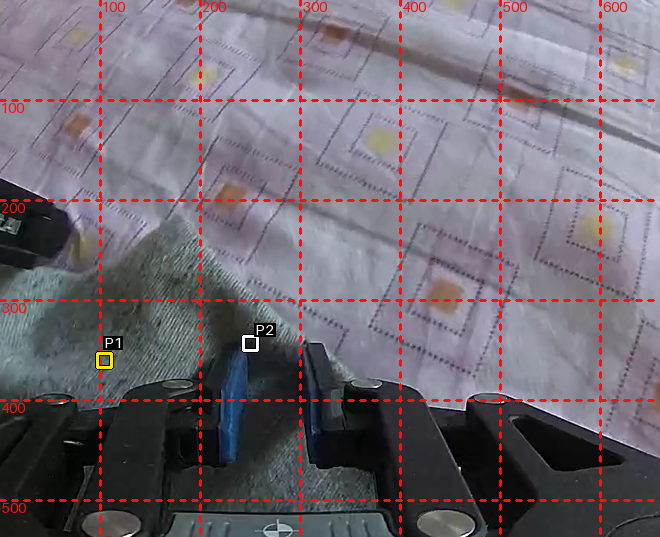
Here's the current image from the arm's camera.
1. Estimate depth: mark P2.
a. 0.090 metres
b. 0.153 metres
b
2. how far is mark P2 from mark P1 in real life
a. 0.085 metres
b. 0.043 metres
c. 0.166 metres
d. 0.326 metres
b
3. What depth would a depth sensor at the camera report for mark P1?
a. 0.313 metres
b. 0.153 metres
b
